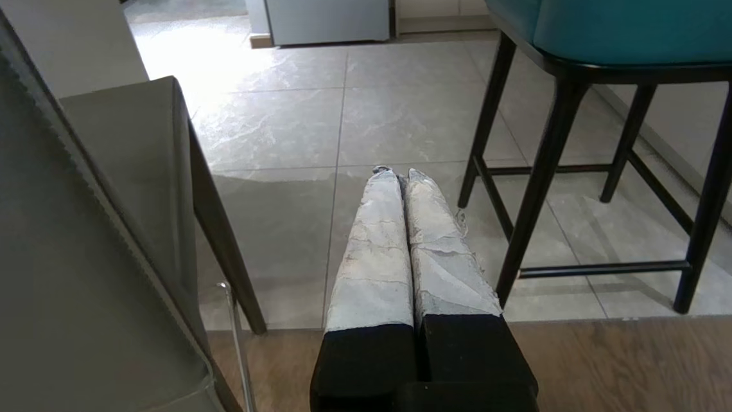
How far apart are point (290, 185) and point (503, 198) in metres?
0.64

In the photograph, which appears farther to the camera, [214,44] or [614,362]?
[214,44]

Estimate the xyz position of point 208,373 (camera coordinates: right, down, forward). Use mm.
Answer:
(-98, 104, 257)

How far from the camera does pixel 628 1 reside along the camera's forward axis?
478 millimetres

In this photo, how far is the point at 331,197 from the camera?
1243 mm

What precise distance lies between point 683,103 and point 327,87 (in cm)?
125.8

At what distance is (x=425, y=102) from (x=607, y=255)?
35.86 inches

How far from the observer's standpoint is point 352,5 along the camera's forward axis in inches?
82.90

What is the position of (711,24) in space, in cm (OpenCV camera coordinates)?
(41.0, -21.5, 49.4)

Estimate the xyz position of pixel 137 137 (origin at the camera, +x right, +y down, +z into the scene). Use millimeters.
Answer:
(-214, -64, 387)

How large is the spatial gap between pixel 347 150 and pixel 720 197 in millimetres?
996

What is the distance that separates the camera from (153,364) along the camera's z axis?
21.9 cm

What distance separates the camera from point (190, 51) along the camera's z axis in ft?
7.44

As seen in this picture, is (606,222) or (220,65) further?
(220,65)

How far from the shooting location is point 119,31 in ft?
3.42

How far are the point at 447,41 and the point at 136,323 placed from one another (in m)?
2.23

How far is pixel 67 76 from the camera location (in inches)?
33.91

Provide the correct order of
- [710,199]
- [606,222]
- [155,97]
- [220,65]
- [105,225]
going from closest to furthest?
[105,225]
[155,97]
[710,199]
[606,222]
[220,65]

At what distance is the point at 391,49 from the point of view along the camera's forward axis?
2130mm

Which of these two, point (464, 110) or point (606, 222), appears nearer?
point (606, 222)

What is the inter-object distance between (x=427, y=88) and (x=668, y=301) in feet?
3.87

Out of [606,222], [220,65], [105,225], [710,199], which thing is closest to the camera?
[105,225]

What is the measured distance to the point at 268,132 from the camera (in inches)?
60.86
